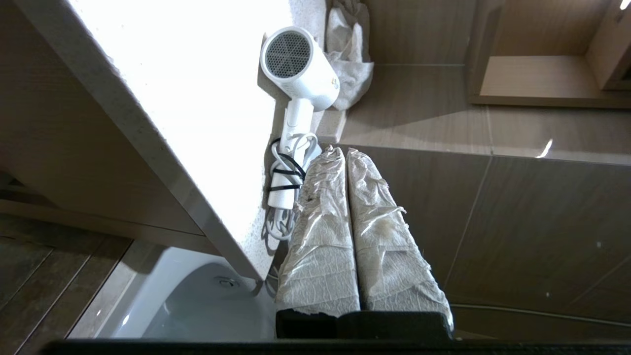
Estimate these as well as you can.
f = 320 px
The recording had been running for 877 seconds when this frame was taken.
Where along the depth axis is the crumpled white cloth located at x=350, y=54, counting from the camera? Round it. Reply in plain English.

Relative to the camera, the crumpled white cloth located at x=350, y=54 sits at a depth of 23 inches.

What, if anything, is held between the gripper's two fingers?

Nothing can be seen held between the fingers.

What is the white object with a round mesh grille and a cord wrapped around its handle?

A hair dryer

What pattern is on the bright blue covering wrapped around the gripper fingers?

The covering is whitish, not bright blue

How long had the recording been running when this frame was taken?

It had been running for 877 seconds.

